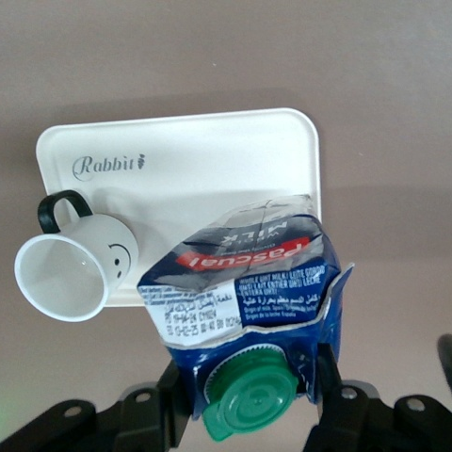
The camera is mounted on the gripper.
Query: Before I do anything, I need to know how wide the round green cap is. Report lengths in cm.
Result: 3.5 cm
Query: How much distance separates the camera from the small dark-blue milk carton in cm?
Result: 12.3 cm
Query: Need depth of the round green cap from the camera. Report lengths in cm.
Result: 12.8 cm
